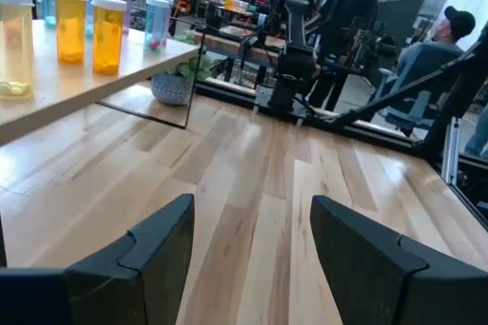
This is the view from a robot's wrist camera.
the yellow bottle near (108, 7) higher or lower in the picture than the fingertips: Higher.
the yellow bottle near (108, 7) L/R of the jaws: Left.
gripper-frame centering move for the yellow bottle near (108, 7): Left: 11.1 cm / up: 8.5 cm.
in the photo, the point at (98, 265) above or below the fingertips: Below.
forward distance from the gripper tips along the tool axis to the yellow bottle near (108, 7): 18.2 cm.
